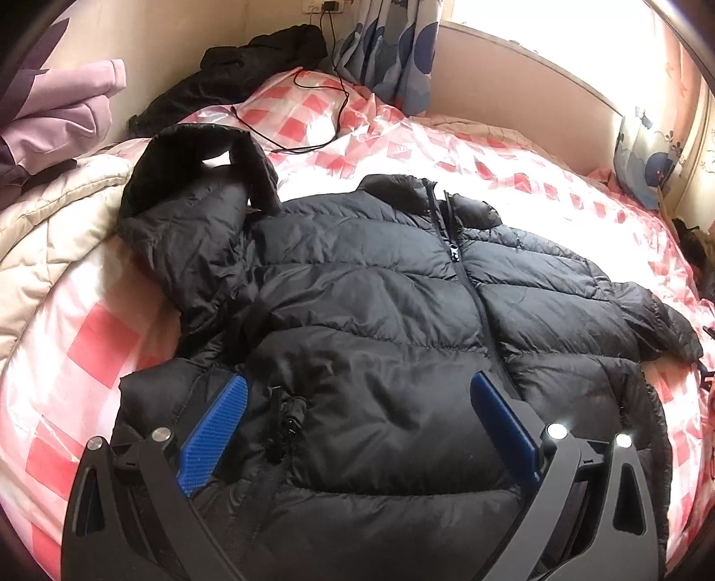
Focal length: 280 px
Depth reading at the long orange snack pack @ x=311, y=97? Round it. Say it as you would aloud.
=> Not visible
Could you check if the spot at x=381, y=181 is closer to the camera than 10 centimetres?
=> No
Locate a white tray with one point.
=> White tray not found
